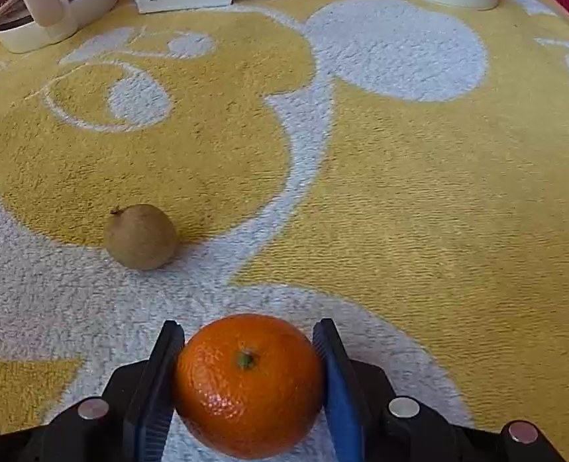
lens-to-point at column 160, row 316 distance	14 centimetres.
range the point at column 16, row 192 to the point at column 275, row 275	15 centimetres.
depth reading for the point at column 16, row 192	19 centimetres.
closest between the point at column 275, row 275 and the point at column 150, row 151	The point at column 275, row 275.
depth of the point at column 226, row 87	23 centimetres.
